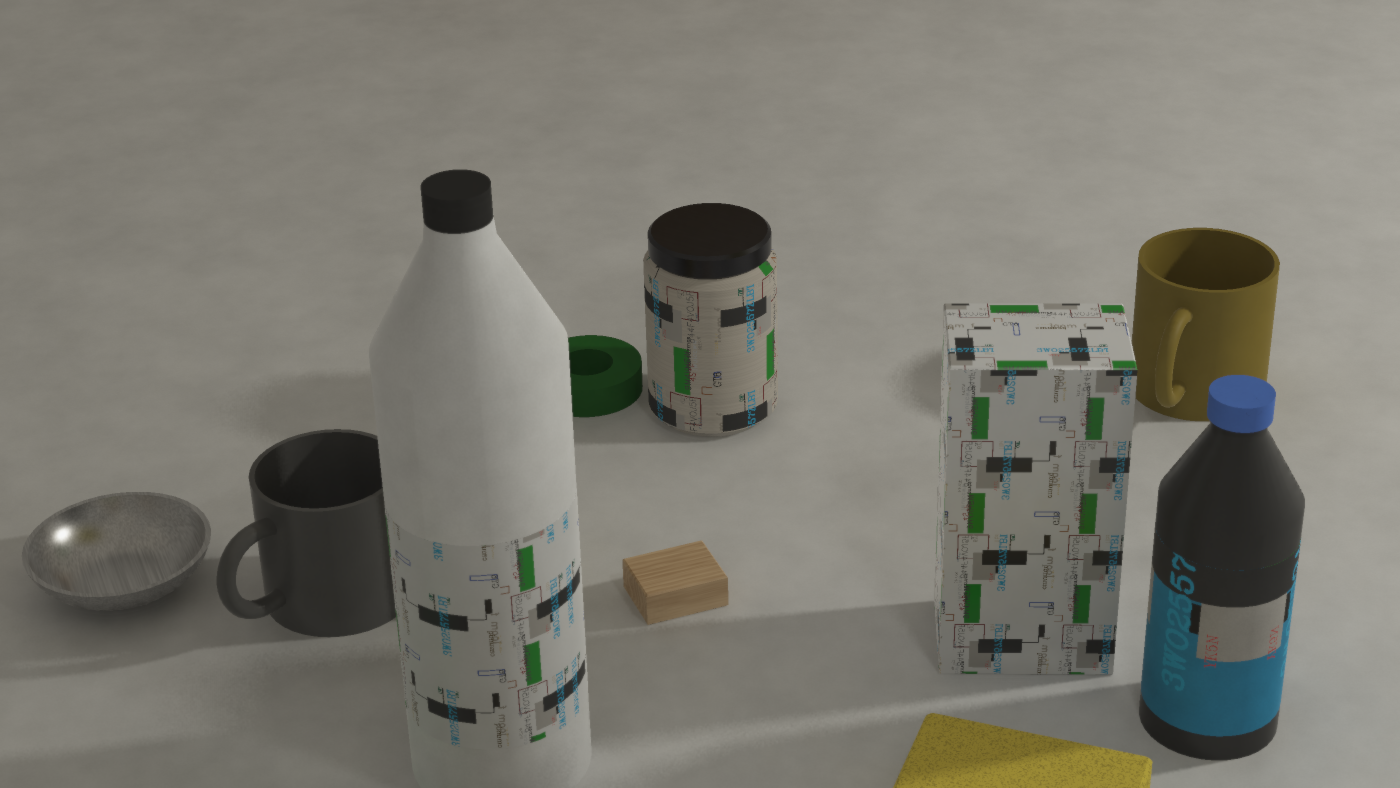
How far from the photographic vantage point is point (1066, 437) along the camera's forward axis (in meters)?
1.180

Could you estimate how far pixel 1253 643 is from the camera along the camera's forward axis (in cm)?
115.9

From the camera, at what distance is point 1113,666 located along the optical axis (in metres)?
1.249

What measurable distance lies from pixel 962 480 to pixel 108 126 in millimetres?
908

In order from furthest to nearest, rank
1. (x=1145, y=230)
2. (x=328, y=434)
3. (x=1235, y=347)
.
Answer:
(x=1145, y=230), (x=1235, y=347), (x=328, y=434)

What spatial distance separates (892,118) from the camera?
183.8 centimetres

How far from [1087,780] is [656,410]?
0.417m

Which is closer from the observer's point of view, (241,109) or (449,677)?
(449,677)

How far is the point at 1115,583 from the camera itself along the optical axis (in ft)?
4.012

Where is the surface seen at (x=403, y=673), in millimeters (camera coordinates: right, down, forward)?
(-140, 132, 1165)

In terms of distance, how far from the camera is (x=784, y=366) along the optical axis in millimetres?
1527

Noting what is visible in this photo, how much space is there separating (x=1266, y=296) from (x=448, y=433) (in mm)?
577

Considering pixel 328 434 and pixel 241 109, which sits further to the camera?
pixel 241 109

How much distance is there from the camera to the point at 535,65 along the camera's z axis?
193.8 cm

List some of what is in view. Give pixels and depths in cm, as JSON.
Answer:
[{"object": "box", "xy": [1032, 486], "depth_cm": 119.5}, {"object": "bottle", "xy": [481, 507], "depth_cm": 108.1}]

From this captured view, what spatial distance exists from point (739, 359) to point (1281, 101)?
24.51 inches

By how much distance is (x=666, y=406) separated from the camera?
1453mm

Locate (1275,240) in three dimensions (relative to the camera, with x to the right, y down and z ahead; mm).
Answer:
(387, -103, 1656)
